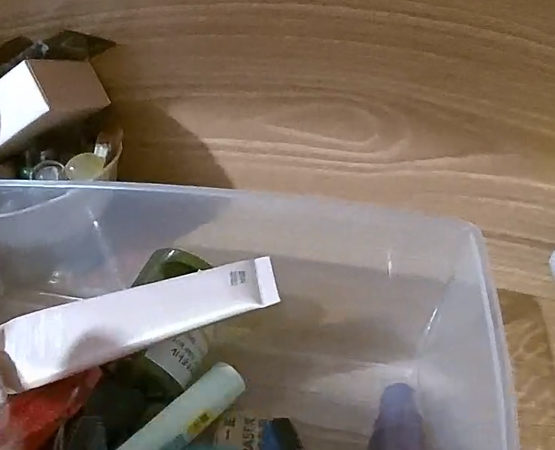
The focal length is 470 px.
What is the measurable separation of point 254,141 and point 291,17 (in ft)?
0.27

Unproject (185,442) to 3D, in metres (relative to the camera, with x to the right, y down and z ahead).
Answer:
(-0.031, 0.077, 0.152)

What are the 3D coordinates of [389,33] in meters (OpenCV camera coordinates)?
(0.065, -0.106, 0.241)

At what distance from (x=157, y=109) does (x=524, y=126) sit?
22.6 centimetres

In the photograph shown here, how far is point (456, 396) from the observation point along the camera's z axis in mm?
148

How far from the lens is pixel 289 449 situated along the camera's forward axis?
3.83 inches

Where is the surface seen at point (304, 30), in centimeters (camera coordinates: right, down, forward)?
(1.9, -10.9, 24.8)

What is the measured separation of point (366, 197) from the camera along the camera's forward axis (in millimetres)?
299

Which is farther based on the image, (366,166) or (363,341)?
(366,166)

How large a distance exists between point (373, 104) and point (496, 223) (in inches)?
4.42

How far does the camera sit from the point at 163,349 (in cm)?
16.2

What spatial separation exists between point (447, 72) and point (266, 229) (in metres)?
0.15

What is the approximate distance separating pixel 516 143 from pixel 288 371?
0.19 m

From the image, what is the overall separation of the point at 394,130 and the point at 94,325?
0.20 metres

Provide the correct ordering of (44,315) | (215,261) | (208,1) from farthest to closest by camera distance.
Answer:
1. (208,1)
2. (215,261)
3. (44,315)

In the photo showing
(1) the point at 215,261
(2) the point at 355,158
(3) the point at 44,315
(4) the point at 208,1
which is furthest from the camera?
(2) the point at 355,158

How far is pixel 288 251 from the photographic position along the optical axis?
0.19 metres

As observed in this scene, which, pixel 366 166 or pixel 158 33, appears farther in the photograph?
pixel 366 166

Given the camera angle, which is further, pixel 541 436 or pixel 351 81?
pixel 351 81

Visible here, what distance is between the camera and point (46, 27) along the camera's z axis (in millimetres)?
262

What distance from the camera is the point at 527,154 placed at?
0.857 ft

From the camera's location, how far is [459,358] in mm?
155

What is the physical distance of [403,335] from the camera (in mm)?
206
